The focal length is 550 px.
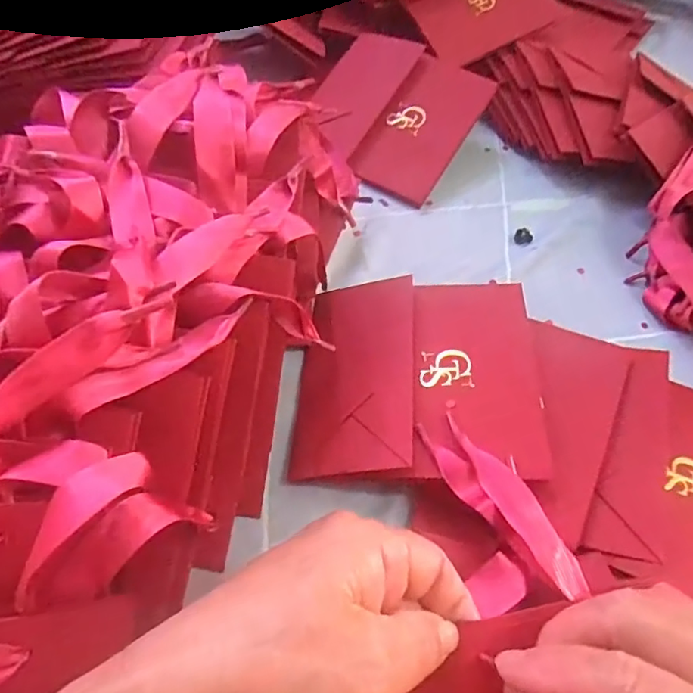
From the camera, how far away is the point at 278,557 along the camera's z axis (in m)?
0.182

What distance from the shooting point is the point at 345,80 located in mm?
493

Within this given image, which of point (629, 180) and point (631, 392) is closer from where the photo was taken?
point (631, 392)

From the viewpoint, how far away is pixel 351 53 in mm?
508

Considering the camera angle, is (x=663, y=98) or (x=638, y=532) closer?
(x=638, y=532)

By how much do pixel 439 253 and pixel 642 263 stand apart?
0.158 metres

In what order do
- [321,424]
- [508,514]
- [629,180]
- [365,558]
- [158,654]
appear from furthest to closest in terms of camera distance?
1. [629,180]
2. [321,424]
3. [508,514]
4. [365,558]
5. [158,654]

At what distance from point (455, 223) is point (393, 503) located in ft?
0.800

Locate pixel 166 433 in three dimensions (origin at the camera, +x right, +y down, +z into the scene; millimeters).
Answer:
(-80, 39, 245)

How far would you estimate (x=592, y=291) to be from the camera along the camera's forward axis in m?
0.414

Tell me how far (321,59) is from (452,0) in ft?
0.448

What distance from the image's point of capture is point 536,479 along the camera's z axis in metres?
0.276

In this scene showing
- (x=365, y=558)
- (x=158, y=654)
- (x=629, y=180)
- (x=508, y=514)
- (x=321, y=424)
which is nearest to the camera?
(x=158, y=654)

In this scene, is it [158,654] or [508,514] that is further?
[508,514]

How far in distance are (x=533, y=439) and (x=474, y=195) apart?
24.7cm

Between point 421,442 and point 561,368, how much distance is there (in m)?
0.104

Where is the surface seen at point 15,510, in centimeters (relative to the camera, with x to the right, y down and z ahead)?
(-12.7, 6.3, 21.0)

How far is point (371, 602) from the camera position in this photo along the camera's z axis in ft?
0.591

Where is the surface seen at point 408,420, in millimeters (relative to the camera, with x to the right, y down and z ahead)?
(34, 40, 297)

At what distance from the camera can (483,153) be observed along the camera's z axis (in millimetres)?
504

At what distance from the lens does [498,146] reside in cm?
51.2

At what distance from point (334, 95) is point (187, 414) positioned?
354 millimetres

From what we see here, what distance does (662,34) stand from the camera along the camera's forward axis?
2.283 feet
